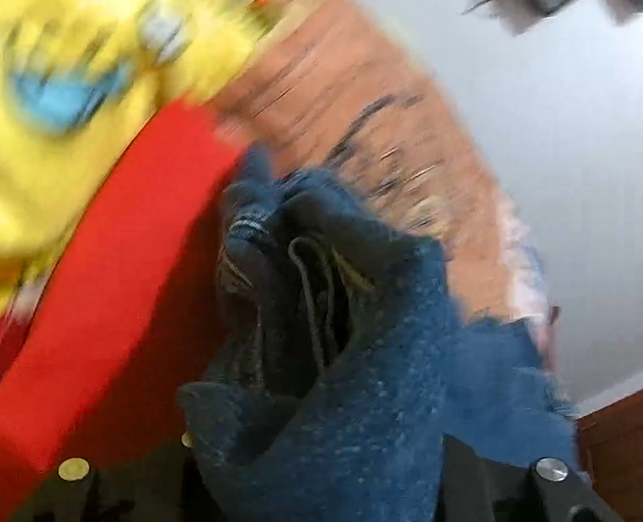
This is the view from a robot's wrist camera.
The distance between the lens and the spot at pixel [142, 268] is 163 millimetres.
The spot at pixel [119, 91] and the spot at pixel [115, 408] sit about 148 millimetres from each other.
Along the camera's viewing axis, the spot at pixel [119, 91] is 175 millimetres out.
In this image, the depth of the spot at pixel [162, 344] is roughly 152 millimetres.
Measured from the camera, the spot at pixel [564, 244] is 1387 millimetres away.
